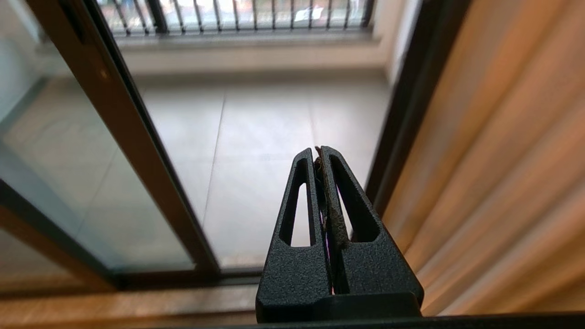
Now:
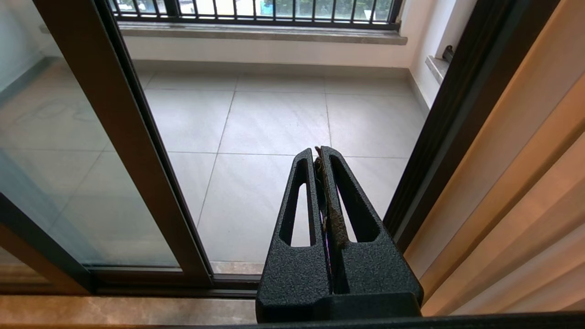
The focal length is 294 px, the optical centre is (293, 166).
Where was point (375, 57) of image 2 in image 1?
[353, 57]
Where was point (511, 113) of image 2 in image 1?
[420, 149]
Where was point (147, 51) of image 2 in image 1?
[139, 66]
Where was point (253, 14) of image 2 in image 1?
[236, 27]
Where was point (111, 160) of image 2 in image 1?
[136, 188]
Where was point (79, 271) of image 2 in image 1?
[107, 274]
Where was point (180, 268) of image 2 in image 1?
[192, 266]
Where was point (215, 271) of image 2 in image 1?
[221, 267]
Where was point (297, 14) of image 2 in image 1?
[276, 23]
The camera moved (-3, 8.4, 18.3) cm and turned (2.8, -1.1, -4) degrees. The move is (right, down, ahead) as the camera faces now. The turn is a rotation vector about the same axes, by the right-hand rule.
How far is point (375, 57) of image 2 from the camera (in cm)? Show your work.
In image 1: (353, 57)
Lens distortion: small
With the camera's turn undone = (353, 57) rotated by (-2.8, 1.1, 4) degrees = (365, 77)
Disparity in y = 77 - 57 = 20 px
Pixels from centre = 77 - 166 = -89 px
Depth = (focal length * move down - pixels from centre * move ahead) / disparity = (294 * 8.4 - (-89) * 18.3) / 20 = (2469.6 - (-1628.7)) / 20 = 4098.3 / 20 = 204.9 cm
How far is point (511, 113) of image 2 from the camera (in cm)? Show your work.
In image 1: (420, 149)
Lens distortion: small
With the camera's turn undone = (420, 149) rotated by (-2.8, 1.1, 4) degrees = (427, 172)
Disparity in x = 427 - 511 = -84 px
Pixels from centre = 427 - 293 = 134 px
Depth = (focal length * move right - pixels from centre * move ahead) / disparity = (294 * (-3) - 134 * 18.3) / (-84) = (-882 - 2452.2) / (-84) = -3334.2 / (-84) = 39.7 cm
